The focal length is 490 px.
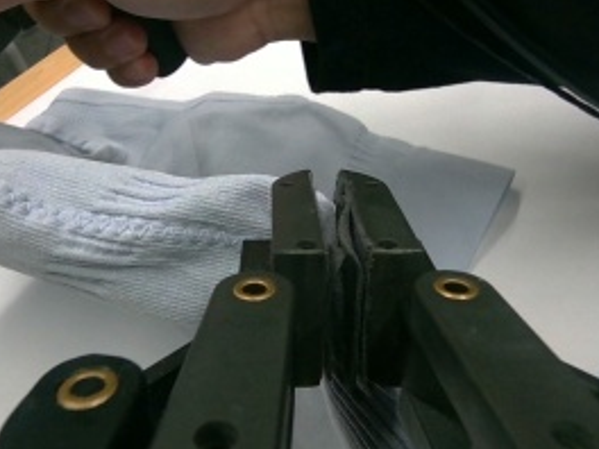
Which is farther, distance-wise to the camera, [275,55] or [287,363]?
[275,55]

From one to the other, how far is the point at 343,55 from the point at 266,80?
20.4cm

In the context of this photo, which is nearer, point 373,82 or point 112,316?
point 373,82

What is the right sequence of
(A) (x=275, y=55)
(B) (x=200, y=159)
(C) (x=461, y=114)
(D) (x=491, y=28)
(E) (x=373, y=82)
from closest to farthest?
(D) (x=491, y=28) → (E) (x=373, y=82) → (B) (x=200, y=159) → (C) (x=461, y=114) → (A) (x=275, y=55)

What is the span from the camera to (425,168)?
0.968 feet

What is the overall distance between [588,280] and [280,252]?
0.22m

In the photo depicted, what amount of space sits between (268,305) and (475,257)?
212 millimetres

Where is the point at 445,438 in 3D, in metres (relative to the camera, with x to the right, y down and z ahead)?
(0.022, 0.032, 0.073)

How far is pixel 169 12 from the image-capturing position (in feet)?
0.61

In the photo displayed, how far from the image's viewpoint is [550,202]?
28.1 cm

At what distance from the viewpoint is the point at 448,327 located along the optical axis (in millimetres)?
68

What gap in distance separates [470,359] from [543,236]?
0.23 m

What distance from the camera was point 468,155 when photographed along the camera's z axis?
0.32 metres

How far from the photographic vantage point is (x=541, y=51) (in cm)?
20.7

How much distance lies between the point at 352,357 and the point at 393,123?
0.28m

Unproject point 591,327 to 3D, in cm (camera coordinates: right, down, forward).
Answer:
(13.5, 4.8, 22.8)

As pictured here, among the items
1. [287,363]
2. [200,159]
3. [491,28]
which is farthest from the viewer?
[200,159]

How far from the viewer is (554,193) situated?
0.28 metres

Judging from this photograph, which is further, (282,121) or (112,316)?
(282,121)

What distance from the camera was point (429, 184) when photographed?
28.7 cm

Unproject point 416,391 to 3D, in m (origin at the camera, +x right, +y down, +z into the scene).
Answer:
(0.019, 0.028, 0.082)

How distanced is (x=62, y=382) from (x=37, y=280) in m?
0.26

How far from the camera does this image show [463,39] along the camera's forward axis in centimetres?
21.0
